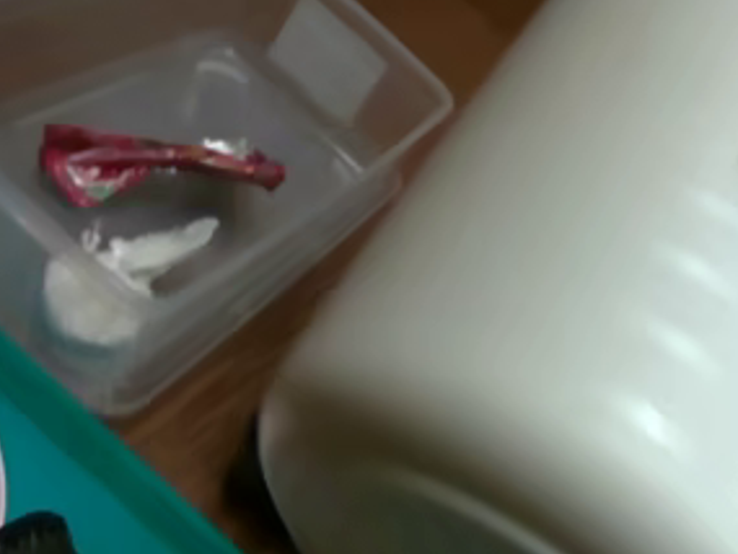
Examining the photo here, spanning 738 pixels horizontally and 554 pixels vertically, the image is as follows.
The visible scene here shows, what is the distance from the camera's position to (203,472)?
44.7cm

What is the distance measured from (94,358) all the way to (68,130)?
0.462ft

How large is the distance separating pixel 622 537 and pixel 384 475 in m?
0.021

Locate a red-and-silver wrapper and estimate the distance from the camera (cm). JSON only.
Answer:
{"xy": [148, 161], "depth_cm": 52.0}

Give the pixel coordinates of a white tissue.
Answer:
(123,273)

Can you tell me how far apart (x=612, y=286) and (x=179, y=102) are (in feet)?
1.868

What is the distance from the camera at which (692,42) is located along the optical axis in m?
0.080

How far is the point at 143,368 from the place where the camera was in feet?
1.488

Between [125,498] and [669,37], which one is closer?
[669,37]

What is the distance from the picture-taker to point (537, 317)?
0.067 metres

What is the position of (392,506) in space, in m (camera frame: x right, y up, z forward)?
(0.002, -0.020, 0.074)

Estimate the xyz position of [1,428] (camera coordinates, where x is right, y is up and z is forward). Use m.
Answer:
(-0.167, -0.070, 0.413)

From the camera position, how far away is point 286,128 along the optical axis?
64.1 centimetres

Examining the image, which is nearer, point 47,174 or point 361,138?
point 47,174

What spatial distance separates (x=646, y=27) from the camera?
0.084 meters

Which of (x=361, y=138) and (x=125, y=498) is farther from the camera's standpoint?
(x=361, y=138)

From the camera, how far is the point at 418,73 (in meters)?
0.593

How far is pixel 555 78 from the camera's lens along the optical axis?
84mm

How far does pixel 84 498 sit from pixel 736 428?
1.287 ft
